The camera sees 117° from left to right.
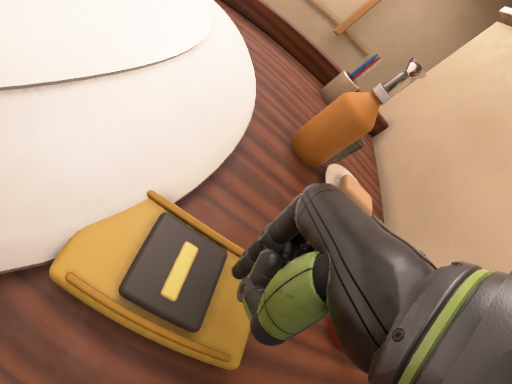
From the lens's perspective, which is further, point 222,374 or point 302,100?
point 302,100

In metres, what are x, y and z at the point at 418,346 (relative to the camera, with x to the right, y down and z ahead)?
(0.042, 0.040, 0.046)

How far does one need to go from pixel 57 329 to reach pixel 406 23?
2202 millimetres

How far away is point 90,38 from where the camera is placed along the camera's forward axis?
18.3 centimetres

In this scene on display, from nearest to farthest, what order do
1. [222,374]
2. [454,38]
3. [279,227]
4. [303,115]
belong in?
1. [279,227]
2. [222,374]
3. [303,115]
4. [454,38]

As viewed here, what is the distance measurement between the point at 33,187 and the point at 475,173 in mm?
694

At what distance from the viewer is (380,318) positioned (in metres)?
0.061

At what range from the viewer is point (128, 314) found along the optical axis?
0.495 ft

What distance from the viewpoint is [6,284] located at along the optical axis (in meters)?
0.116

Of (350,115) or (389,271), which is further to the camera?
(350,115)

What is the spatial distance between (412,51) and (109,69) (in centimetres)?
208.5

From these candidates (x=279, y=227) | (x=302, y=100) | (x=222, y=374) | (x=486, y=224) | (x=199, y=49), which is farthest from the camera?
(x=302, y=100)

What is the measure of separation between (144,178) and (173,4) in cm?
30.8

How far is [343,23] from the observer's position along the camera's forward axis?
1.397 meters

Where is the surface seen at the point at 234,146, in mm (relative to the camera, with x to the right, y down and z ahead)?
(-28, -60, 323)

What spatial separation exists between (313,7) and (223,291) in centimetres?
196.7

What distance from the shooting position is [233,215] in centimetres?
29.3

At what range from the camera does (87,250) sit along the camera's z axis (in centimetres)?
15.6

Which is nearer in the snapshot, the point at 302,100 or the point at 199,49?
the point at 199,49

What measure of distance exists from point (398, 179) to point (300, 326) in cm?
63.5

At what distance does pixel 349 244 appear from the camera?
86 millimetres

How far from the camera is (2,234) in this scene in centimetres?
11.0

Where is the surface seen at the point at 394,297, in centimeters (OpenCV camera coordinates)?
(4.1, 3.1, 6.2)
